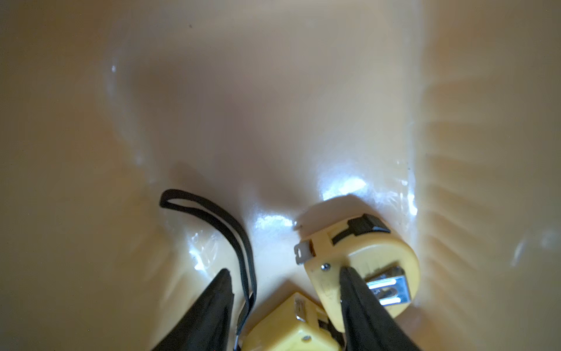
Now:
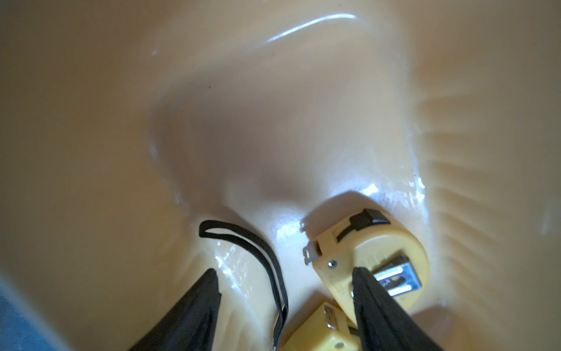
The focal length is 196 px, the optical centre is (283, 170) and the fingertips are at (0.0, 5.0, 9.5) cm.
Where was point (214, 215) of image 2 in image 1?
[181, 185]
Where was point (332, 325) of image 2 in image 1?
[301, 317]
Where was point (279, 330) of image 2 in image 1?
[243, 318]
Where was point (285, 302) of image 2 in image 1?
[253, 288]
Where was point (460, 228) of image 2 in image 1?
[448, 233]
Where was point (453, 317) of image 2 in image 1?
[422, 317]
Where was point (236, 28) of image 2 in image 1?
out of view
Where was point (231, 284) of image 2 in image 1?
[195, 265]
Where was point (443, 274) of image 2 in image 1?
[421, 276]
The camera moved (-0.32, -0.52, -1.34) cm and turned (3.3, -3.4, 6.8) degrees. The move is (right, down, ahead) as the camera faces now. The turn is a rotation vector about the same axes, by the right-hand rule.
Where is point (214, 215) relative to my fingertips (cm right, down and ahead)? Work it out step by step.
Match in image 1: (181, 185)
Lens distortion: small
With the camera's turn undone = (181, 185) rotated by (-3.3, 3.4, -6.8) degrees = (198, 207)
Disparity in x = 198 − 214 = -16 px
Pixels from centre = 198 − 283 = -85 px
Depth = (focal length × move right − pixels from centre × move ahead) ÷ disparity = (196 × (-0.32) − (-85) × (-1.34)) ÷ (-16) = (-62.72 − 113.9) ÷ (-16) = -176.62 ÷ (-16) = 11.0 cm
Right of the camera = (x − centre x) × depth ÷ focal length = (214 − 283) × 11.0 ÷ 196 = -3.9 cm
Down from the camera = (y − centre y) × depth ÷ focal length = (215 − 170) × 11.0 ÷ 196 = 2.5 cm
Offset = (right, down, depth) − fingertips = (-3.9, 2.5, 11.0) − (0.0, 5.0, 9.5) = (-3.9, -2.5, 1.5) cm
Between the fingers? no
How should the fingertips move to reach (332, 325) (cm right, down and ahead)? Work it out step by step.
Match in image 1: (301, 317)
Lens distortion: small
With the camera's turn undone = (301, 317) rotated by (-3.3, 3.4, -6.8) degrees = (333, 333)
Disparity in y = 333 − 325 = 8 px, too small to triangulate
Depth by eye ≈ 12.3 cm
Right of the camera ≈ 3.1 cm
Down from the camera ≈ 9.1 cm
Offset = (right, down, depth) − fingertips = (3.1, 9.1, 12.3) − (0.0, 5.0, 9.5) = (3.1, 4.1, 2.8) cm
Between the fingers? no
